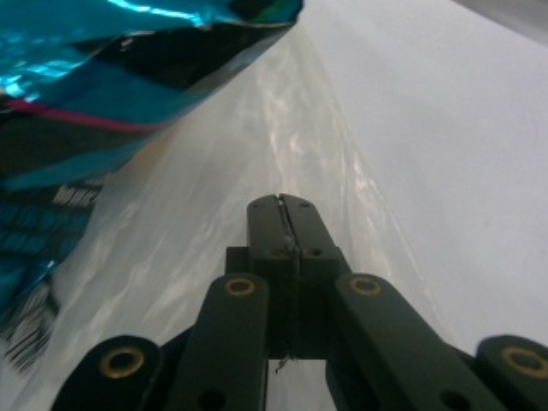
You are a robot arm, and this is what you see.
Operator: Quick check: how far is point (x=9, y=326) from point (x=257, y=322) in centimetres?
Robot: Around 11.3 cm.
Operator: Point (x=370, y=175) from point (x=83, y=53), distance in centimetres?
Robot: Around 10.6 cm.
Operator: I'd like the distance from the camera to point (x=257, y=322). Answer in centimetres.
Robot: Around 6.2 cm.
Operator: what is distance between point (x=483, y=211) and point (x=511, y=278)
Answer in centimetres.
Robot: Around 2.4 cm.
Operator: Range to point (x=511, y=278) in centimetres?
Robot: Around 12.9 cm.
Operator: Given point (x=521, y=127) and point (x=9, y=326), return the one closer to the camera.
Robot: Point (x=9, y=326).
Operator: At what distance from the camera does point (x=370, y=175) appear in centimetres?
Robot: Around 14.2 cm.
